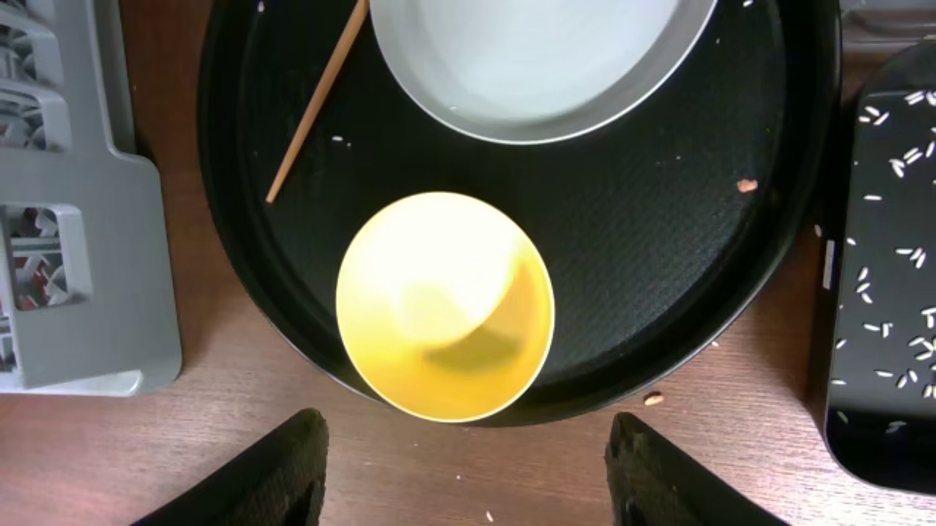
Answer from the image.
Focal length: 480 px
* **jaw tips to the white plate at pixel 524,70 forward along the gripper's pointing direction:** 221 millimeters
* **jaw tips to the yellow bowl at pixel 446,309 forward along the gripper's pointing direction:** 178 millimeters
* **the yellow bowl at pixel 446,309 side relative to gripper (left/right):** Left
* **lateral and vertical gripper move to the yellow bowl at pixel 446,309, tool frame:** Left by 12 millimeters, then down by 74 millimeters
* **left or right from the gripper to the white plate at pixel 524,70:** Right
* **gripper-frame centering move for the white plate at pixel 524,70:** Right by 33 millimeters, then up by 58 millimeters
